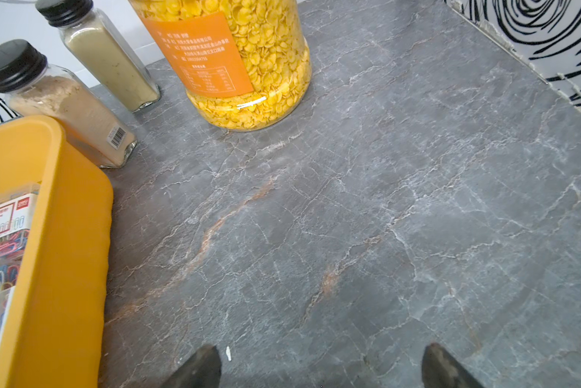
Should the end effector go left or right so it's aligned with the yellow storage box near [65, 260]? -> left
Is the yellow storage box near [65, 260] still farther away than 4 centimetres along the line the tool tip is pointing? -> yes
